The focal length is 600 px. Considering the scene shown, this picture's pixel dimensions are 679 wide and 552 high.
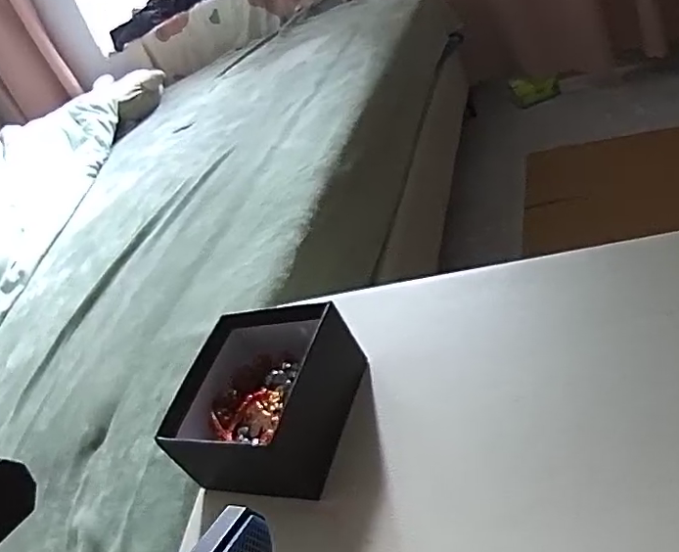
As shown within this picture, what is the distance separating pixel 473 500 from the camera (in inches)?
11.81

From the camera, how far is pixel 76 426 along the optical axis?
22.01 inches

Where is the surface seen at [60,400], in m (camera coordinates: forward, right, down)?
(0.622, -0.325, 0.126)

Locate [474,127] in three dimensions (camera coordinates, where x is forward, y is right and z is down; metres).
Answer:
(1.677, 0.371, -0.432)

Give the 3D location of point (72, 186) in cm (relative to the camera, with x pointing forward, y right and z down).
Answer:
(137.6, -67.0, -22.5)

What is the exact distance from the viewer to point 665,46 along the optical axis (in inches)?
56.38

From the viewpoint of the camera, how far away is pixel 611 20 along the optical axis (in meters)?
1.446

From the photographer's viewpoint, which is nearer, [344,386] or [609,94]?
[344,386]

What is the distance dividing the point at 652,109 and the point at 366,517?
4.605 feet

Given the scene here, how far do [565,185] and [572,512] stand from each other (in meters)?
1.113

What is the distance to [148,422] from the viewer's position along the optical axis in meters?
0.505

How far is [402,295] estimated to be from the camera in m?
0.466

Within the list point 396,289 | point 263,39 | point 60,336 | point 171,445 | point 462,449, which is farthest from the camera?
point 263,39

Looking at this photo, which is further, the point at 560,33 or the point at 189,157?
the point at 560,33

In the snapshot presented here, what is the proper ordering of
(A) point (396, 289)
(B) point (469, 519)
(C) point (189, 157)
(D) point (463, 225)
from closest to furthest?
(B) point (469, 519)
(A) point (396, 289)
(C) point (189, 157)
(D) point (463, 225)

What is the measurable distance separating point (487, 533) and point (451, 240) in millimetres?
1041

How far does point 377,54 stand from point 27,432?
0.853 meters

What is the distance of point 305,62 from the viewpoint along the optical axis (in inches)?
50.04

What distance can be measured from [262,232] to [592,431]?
46.5 centimetres

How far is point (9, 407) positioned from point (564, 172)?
3.908 ft

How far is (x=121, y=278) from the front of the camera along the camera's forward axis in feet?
2.624

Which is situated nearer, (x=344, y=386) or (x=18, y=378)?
(x=344, y=386)

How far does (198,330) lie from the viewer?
57.6 cm
